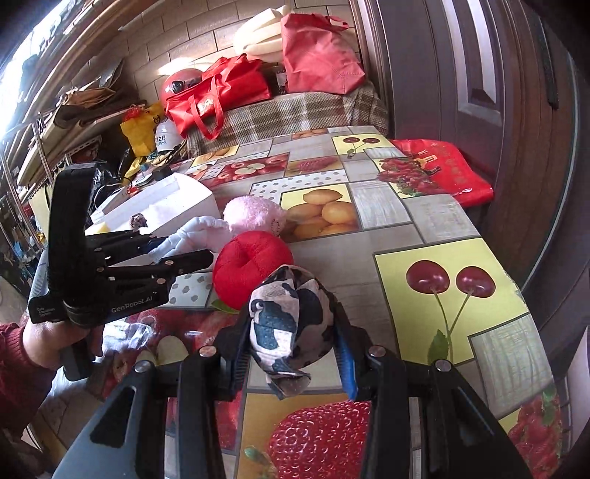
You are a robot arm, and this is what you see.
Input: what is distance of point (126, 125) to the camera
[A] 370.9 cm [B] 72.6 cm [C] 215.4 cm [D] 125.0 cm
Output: [B]
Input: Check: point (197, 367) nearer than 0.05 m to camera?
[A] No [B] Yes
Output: [A]
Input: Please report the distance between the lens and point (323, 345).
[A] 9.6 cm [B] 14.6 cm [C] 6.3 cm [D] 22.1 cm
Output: [A]
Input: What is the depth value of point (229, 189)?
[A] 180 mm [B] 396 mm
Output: [B]
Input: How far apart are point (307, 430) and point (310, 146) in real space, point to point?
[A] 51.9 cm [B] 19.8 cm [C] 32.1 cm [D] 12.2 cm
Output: [A]
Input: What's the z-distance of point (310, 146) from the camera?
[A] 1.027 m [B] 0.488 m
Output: [B]
